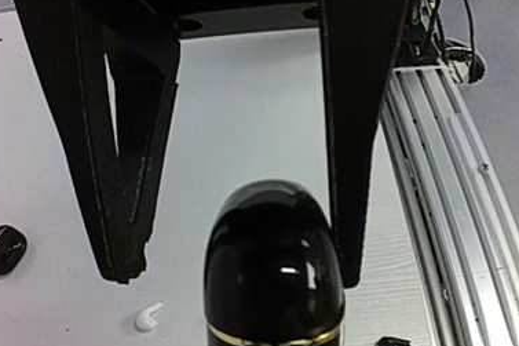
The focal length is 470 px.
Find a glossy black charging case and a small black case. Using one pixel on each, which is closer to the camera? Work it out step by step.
Glossy black charging case: pixel (274, 319), depth ≈ 6.3 cm
Small black case: pixel (3, 247), depth ≈ 42.2 cm
Compare the depths: 6.3 < 42.2
Closer: glossy black charging case
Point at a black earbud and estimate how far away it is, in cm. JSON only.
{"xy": [393, 345], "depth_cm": 38.8}
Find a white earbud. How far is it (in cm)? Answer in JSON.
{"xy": [146, 317], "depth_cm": 39.9}
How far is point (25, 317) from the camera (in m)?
0.395
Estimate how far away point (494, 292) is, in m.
0.413
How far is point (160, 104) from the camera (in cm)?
13.8
